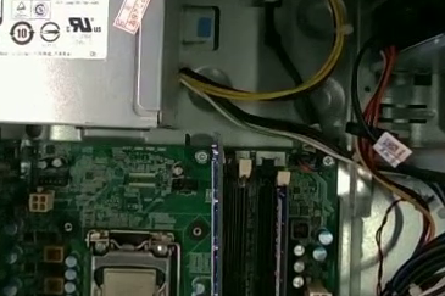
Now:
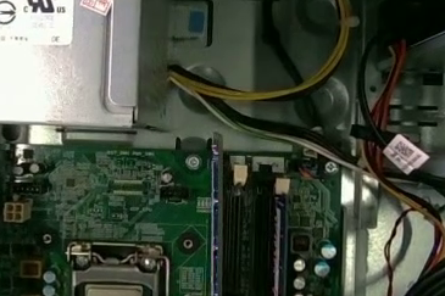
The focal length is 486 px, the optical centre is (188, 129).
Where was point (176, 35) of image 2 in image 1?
[185, 39]
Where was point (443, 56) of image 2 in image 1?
[431, 59]
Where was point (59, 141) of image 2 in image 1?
[78, 138]
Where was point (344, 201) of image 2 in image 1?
[340, 192]
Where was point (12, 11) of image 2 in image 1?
[57, 31]
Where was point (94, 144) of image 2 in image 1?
[111, 140]
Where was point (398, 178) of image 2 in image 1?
[388, 171]
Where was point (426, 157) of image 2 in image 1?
[409, 152]
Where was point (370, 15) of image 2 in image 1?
[364, 21]
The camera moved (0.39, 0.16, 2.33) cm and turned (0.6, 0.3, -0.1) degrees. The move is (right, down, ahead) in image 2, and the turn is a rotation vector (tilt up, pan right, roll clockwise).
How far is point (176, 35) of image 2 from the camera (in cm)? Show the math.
In image 1: (185, 39)
Lens distortion: small
With the camera's turn undone = (185, 39) rotated by (-0.6, -0.3, 0.1) degrees = (183, 44)
Shift in y = 44 − 35 = 9 px, too small to triangulate
Depth by eye ≈ 26.6 cm
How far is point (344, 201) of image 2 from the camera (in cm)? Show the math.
In image 1: (340, 192)
Lens distortion: small
With the camera's turn undone = (340, 192) rotated by (-0.6, -0.3, 0.1) degrees = (337, 197)
Shift in x = 337 − 344 = -7 px, too small to triangulate
Depth by eye ≈ 26.2 cm
